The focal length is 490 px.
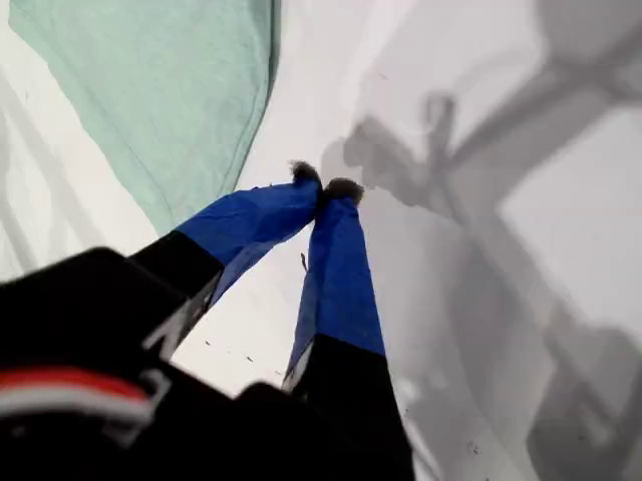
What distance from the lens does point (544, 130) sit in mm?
133
